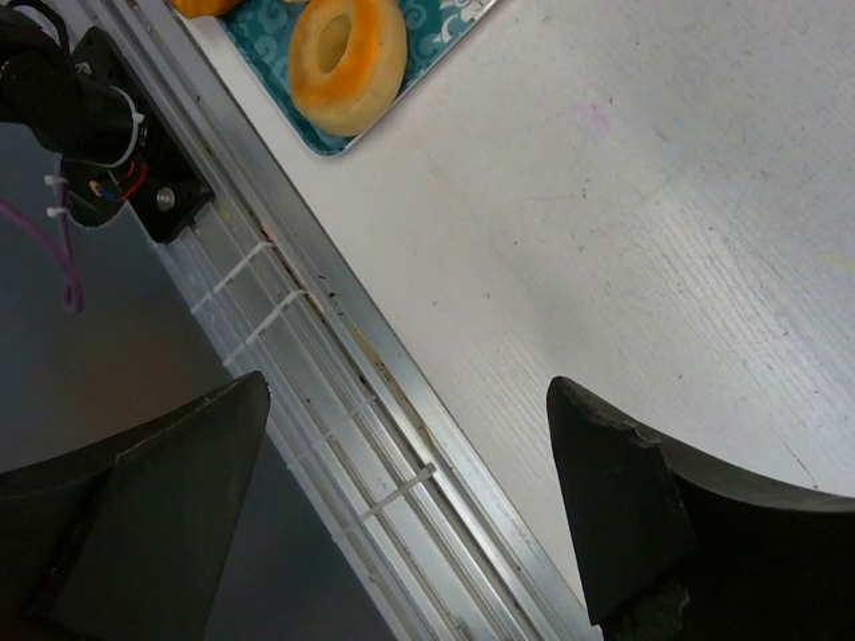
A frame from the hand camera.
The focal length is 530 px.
How far is the round pastry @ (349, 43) from the closed-fingertip point along each camera axis (x forward, y left, z up)? Report x, y, z in centimeters, measured from the fingertips.
Answer: (17.2, 4.2, 19.3)
